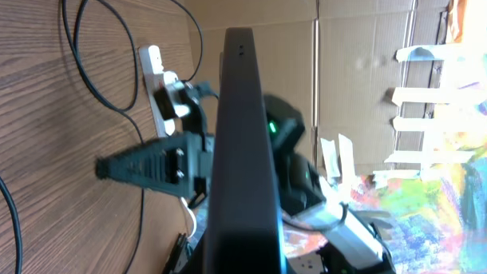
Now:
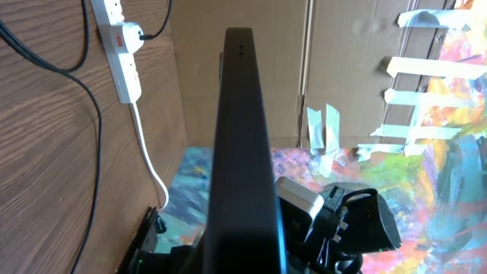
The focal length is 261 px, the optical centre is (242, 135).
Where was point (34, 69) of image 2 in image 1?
[104, 109]
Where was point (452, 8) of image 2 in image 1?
[444, 43]
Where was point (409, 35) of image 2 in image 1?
[409, 68]
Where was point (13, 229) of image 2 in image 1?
[86, 235]
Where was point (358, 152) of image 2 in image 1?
[375, 179]
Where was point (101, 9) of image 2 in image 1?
[147, 62]
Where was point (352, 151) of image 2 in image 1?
[368, 178]
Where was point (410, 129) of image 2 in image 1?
[423, 154]
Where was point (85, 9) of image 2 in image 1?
[136, 63]
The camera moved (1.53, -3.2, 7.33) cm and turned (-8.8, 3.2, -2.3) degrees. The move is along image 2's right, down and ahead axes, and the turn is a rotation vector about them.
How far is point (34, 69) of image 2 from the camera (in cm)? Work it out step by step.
Same point in image 1: (104, 109)
Lens distortion: small
Without the rotation = (104, 109) rotated by (8.8, -3.2, 2.3) degrees = (82, 60)
Parallax in x = 82 − 34 = 48 px
Pixels from centre = 82 − 242 = -160 px
Depth = (focal length × move right − pixels from centre × move ahead) ÷ parallax = (261 × 1.53 − (-160) × 7.33) ÷ 48 = (399.33 − (-1172.8)) ÷ 48 = 1572.13 ÷ 48 = 32.8 cm
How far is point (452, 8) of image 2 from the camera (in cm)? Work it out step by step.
Same point in image 1: (444, 43)
Lens distortion: small
Without the rotation = (444, 43) rotated by (8.8, -3.2, 2.3) degrees = (438, 8)
Parallax in x = 438 − 452 = -14 px
Pixels from centre = 438 − 242 = 196 px
Depth = (focal length × move right − pixels from centre × move ahead) ÷ parallax = (261 × 1.53 − 196 × 7.33) ÷ (-14) = (399.33 − 1436.68) ÷ (-14) = -1037.35 ÷ (-14) = 74.1 cm
